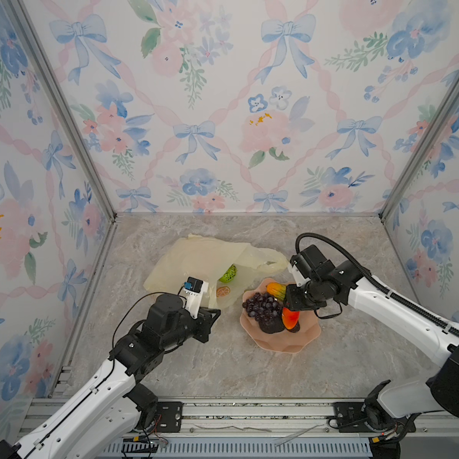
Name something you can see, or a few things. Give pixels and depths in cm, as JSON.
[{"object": "aluminium base rail", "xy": [312, 428], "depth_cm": 74.4}]
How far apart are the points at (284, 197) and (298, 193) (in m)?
0.06
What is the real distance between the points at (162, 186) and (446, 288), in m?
1.08
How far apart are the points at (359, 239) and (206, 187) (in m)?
0.66
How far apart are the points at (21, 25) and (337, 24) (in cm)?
82.3
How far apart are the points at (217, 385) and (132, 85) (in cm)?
93.3
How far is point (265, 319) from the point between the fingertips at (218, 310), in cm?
17.5
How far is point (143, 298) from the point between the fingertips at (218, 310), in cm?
21.3
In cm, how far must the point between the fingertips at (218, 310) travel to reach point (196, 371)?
21.7
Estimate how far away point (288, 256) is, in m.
1.11
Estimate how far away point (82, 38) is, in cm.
78.1
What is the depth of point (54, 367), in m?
0.89
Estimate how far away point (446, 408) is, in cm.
46.5
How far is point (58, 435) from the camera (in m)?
0.43
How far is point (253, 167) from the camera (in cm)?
110.9
